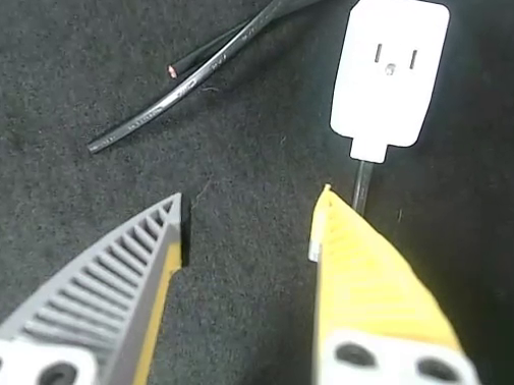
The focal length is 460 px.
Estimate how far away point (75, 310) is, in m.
0.09
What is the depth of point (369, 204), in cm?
18.0
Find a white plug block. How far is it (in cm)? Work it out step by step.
Pixel: (395, 38)
Edges: (338, 68), (432, 89)
Apparent size = √((432 − 338)² + (89 − 68)²) = 96 px
Real size ≈ 3.2 cm
Distance = focal length × real size / apparent size = 460 × 3.2 / 96 = 15.3 cm
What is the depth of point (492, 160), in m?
0.18
